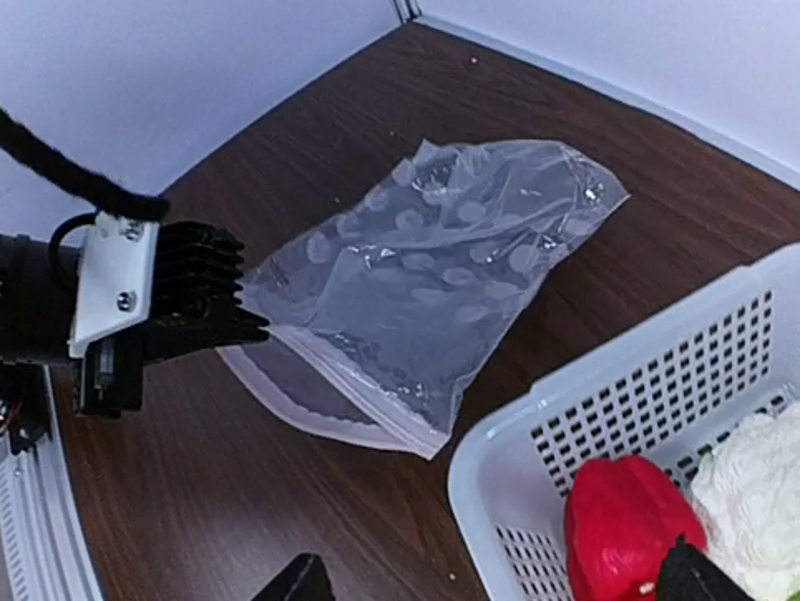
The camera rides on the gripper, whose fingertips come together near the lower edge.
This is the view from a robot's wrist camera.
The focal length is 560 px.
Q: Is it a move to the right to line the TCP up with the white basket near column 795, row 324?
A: Yes.
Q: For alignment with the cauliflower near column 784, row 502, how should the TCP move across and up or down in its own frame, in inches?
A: Right 5.8 in, down 4.4 in.
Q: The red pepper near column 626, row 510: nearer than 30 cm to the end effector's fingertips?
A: Yes.
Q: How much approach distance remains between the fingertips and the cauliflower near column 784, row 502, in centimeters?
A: 11.3 cm.
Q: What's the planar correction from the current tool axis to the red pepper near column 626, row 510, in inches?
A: Right 2.7 in, down 4.9 in.
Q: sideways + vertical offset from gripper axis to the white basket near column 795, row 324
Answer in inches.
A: Right 7.5 in, down 2.6 in.
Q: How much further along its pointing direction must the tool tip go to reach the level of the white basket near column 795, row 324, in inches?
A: 8.5 in.
